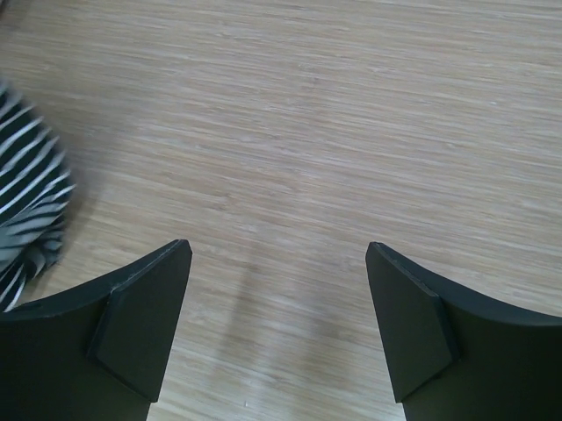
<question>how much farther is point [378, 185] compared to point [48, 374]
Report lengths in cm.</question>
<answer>20.5 cm</answer>
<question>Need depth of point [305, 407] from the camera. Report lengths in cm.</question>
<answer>21.5 cm</answer>
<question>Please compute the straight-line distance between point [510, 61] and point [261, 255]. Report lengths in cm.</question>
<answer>27.6 cm</answer>
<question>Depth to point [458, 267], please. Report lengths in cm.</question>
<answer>23.7 cm</answer>
